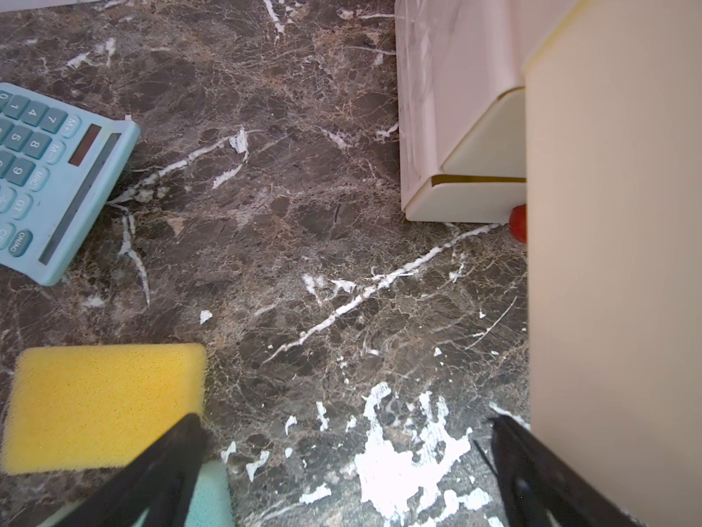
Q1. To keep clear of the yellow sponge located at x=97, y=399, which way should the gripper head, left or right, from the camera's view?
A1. Right

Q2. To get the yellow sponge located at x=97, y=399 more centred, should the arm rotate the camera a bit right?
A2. No

